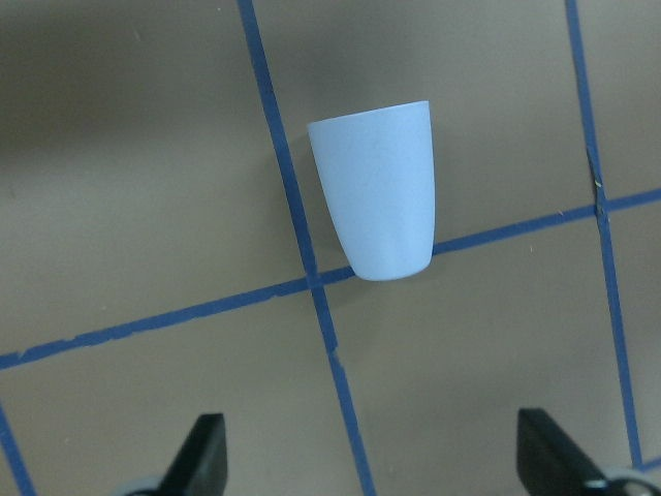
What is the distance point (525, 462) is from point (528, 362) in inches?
10.81

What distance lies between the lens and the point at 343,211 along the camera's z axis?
0.299 m

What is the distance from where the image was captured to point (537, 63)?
14.25 inches

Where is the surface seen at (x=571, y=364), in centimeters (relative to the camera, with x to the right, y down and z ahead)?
(19.9, 9.5, 39.8)

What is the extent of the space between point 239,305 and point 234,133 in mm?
122

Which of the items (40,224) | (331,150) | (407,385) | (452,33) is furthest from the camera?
(407,385)

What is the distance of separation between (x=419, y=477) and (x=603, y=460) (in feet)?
0.549

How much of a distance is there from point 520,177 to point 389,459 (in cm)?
24.4

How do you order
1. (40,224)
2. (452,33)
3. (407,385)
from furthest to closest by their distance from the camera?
(407,385)
(452,33)
(40,224)

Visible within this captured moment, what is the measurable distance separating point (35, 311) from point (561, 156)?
401mm

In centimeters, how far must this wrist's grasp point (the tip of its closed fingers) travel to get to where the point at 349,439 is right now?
23.2

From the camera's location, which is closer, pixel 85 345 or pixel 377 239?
pixel 377 239

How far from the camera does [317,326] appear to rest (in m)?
0.359

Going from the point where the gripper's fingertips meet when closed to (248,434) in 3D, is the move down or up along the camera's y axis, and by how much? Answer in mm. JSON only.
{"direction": "down", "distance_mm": 81}

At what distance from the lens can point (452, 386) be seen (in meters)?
0.383

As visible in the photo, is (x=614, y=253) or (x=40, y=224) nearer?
(x=40, y=224)

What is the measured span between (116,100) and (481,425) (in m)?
0.367

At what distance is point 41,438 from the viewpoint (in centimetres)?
33.7

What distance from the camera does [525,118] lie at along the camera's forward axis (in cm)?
36.6

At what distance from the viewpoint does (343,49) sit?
0.338 metres

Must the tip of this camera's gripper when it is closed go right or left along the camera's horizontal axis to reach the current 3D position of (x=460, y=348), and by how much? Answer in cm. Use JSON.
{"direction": "right", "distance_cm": 8.9}

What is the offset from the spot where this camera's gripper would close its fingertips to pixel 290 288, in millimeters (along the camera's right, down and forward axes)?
(-42, -29, 192)

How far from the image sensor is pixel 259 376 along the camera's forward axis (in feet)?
1.170

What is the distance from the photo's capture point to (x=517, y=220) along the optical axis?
375 millimetres

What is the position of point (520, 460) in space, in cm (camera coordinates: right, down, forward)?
(5.7, 6.4, 14.4)

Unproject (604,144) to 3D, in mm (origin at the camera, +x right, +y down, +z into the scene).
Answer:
(216, -84, 379)

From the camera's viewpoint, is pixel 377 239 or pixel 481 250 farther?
pixel 481 250
